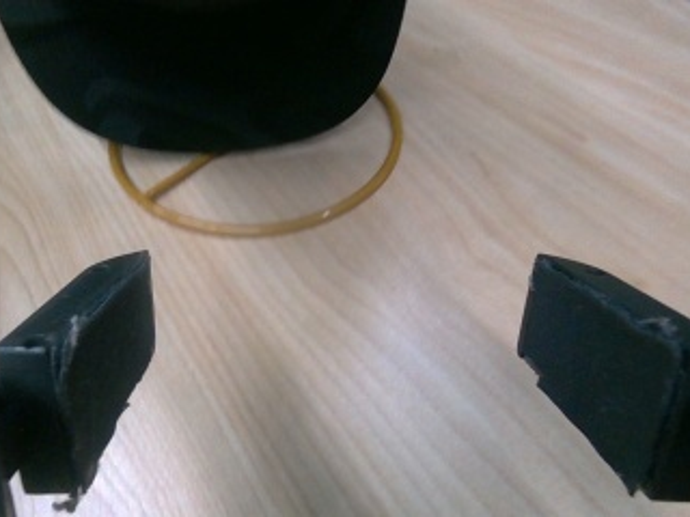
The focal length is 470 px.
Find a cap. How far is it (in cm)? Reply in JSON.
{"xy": [203, 65], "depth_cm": 21.0}
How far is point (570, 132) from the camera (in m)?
0.250
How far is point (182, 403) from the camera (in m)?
0.167
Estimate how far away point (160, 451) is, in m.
0.157
